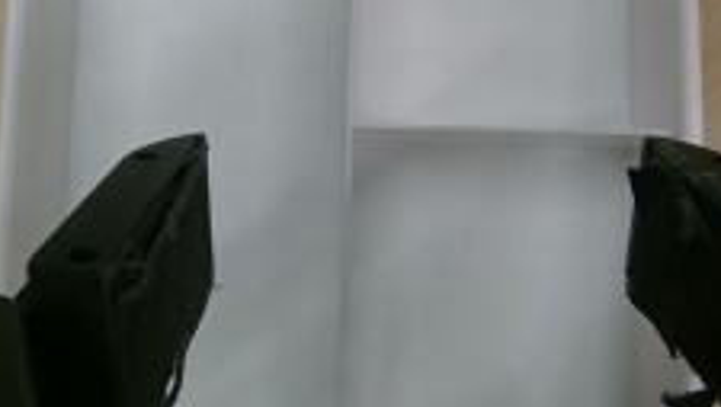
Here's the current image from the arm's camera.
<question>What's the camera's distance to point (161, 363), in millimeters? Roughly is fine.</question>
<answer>~83 millimeters</answer>
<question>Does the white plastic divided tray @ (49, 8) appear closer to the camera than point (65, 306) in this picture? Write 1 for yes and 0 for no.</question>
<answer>0</answer>
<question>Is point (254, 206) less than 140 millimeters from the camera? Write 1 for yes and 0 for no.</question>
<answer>0</answer>
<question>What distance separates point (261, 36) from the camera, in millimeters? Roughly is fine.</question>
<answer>~184 millimeters</answer>
